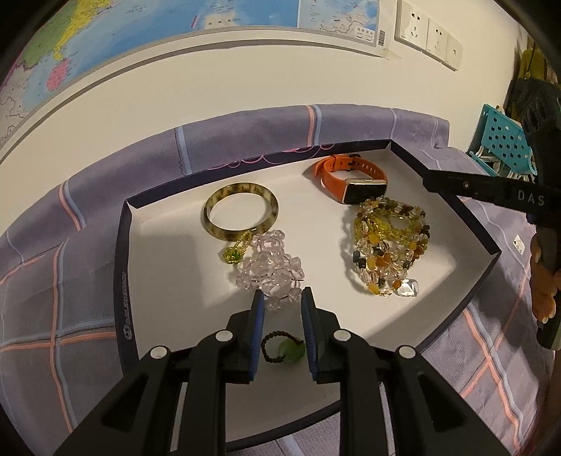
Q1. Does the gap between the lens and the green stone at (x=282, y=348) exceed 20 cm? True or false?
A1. False.

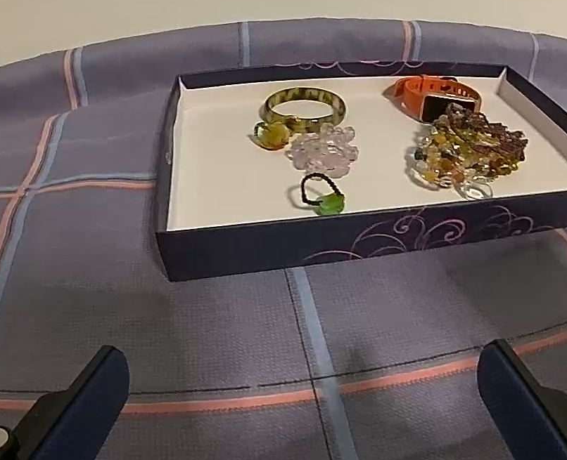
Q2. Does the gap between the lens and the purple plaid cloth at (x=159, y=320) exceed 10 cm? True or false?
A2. True.

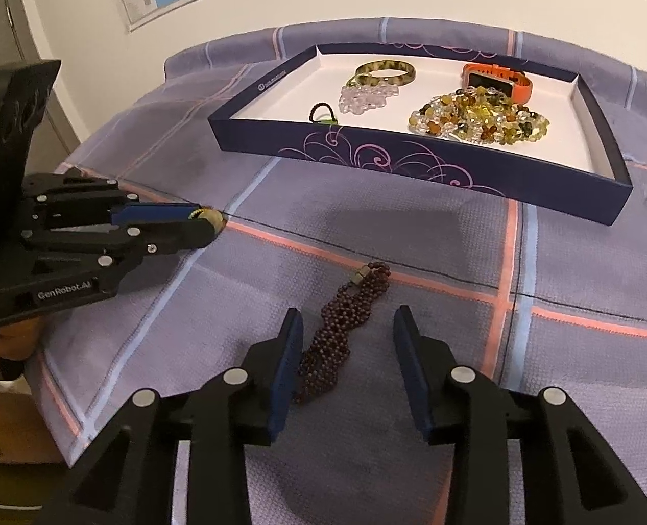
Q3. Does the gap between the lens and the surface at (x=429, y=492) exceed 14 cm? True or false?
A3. False.

